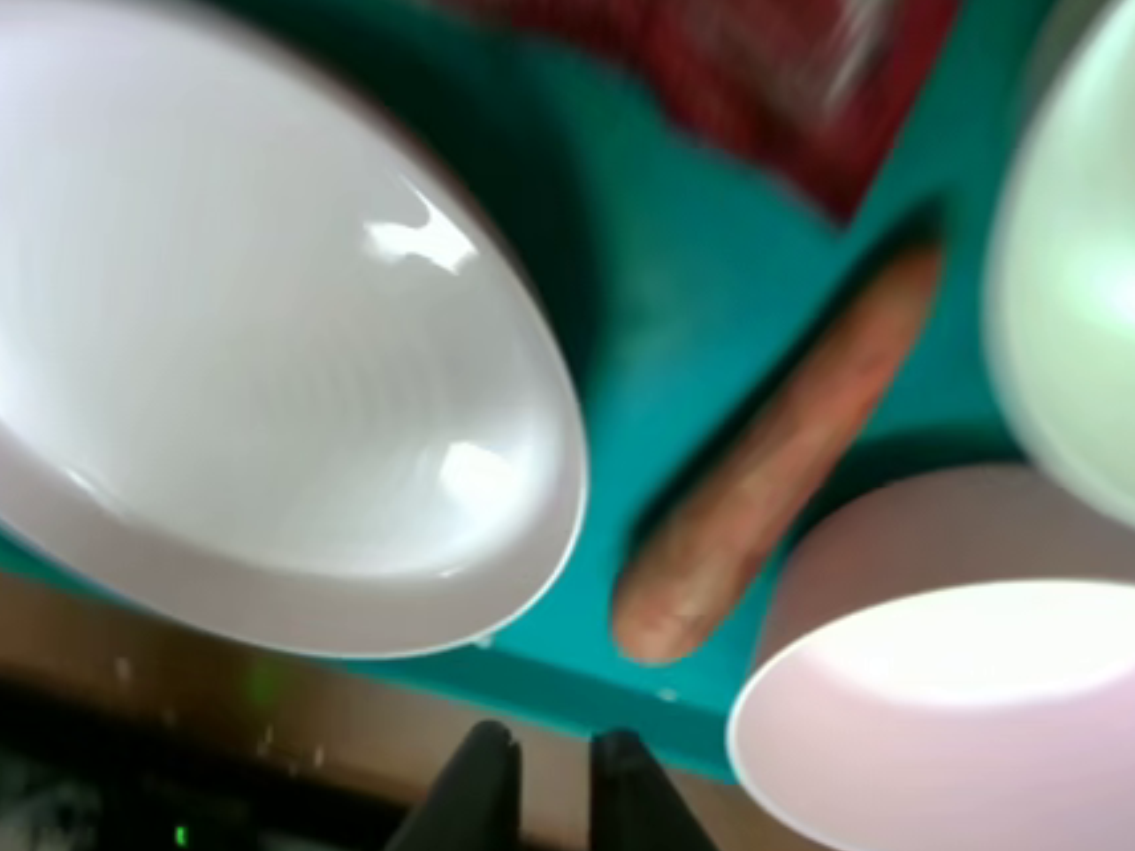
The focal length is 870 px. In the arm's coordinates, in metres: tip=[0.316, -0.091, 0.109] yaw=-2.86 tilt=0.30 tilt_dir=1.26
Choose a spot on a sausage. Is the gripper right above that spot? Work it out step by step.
Sausage: at (693, 571)
Spot straight below the gripper: (646, 273)
Gap right in the image ≈ 0.017 m
Gap up in the image ≈ -0.062 m
Image right, in the arm's axes = (cos(yaw), sin(yaw)) = (cos(-2.86), sin(-2.86)) = (-0.961, -0.278)
Image up, in the arm's axes = (-sin(yaw), cos(yaw)) = (0.278, -0.961)
Move = gap right · image right + gap up · image up = 0.017 · (-0.961, -0.278) + (-0.062) · (0.278, -0.961) = (-0.034, 0.055) m
New position = tip + move = (0.316, -0.091) + (-0.034, 0.055) = (0.282, -0.036) m
Length of the move = √((-0.034)² + 0.055²) = 0.065 m
Lined up (within 0.02 m)? 0.065 ≥ 0.02, so no
